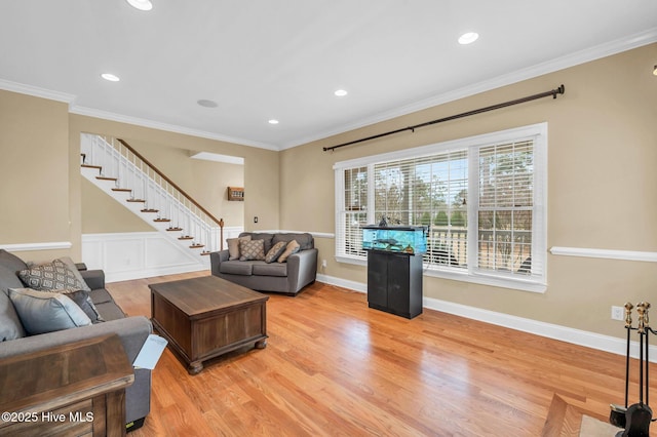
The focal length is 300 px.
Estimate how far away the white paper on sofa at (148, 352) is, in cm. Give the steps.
Edges: (158, 335), (139, 369)
Physical size ≈ 18.7 cm
Size in the image = √((158 − 139)² + (369 − 335)²) = 39 px
Depth = focal length × physical size ÷ size in the image = 300 × 18.7 ÷ 39 = 143.8 cm
